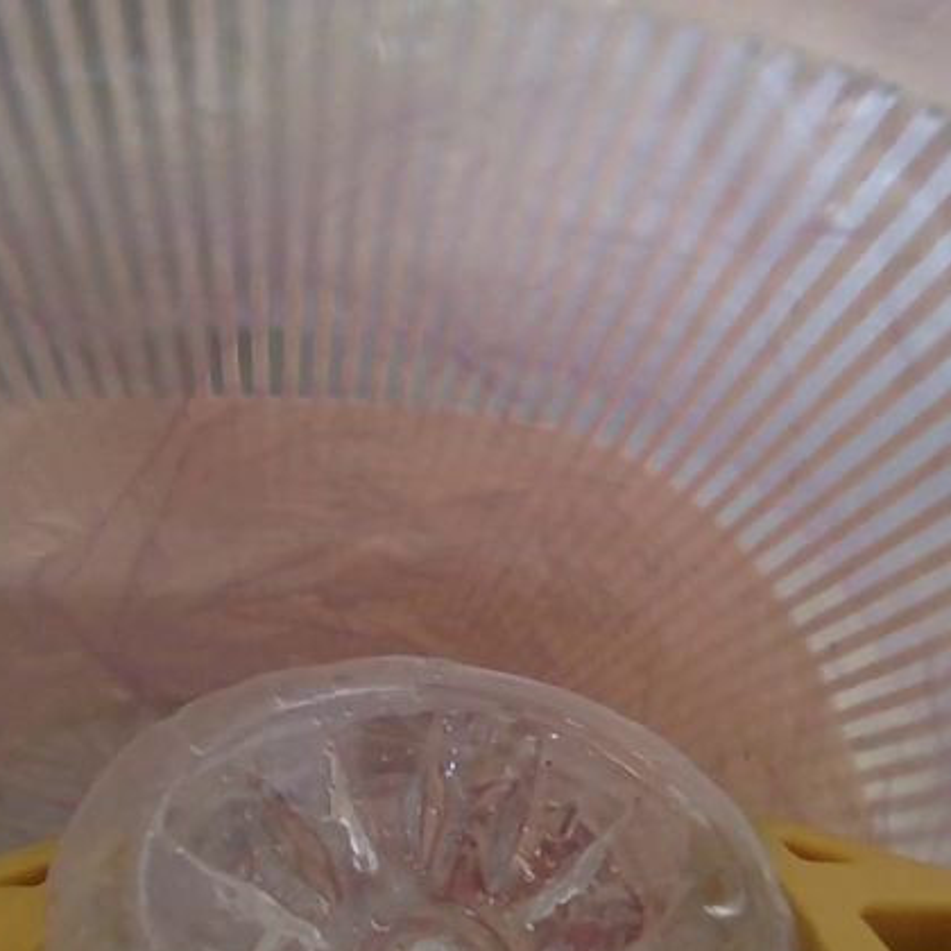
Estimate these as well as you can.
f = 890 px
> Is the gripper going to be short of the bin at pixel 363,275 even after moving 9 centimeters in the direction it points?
no
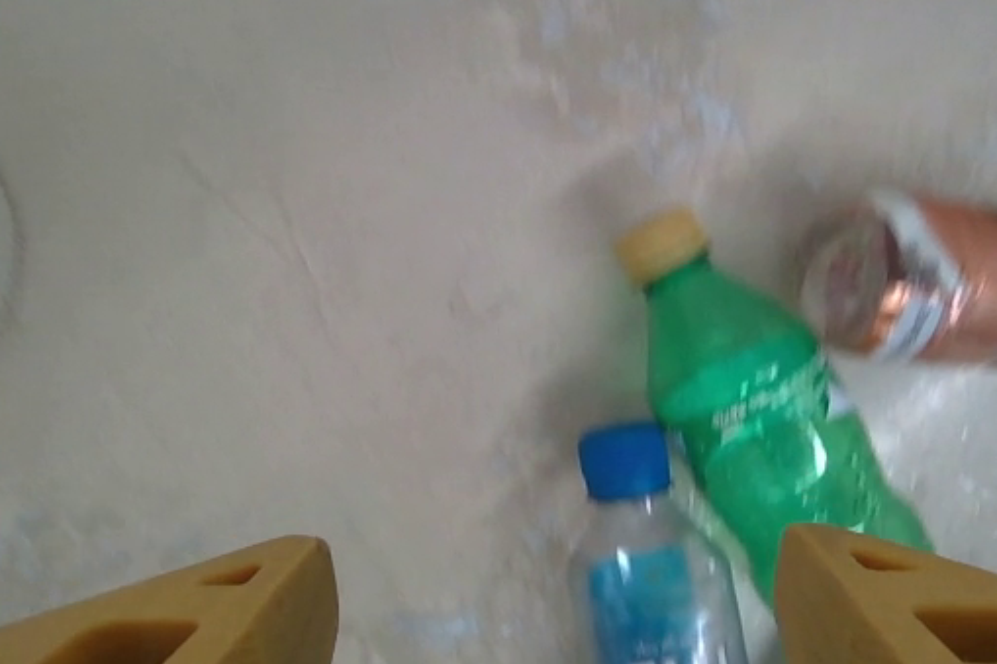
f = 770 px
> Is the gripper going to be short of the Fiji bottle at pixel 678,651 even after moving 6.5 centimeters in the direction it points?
yes
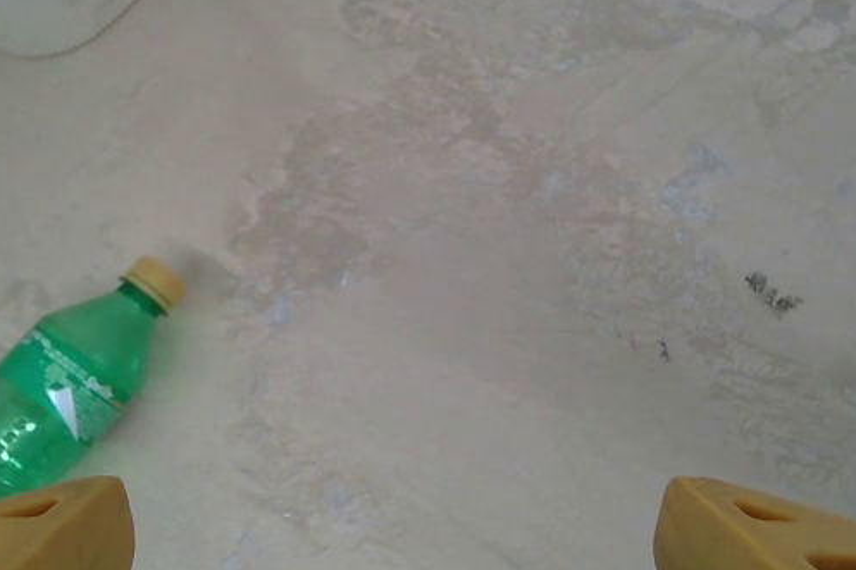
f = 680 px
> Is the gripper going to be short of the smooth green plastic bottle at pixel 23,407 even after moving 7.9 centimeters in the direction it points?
yes
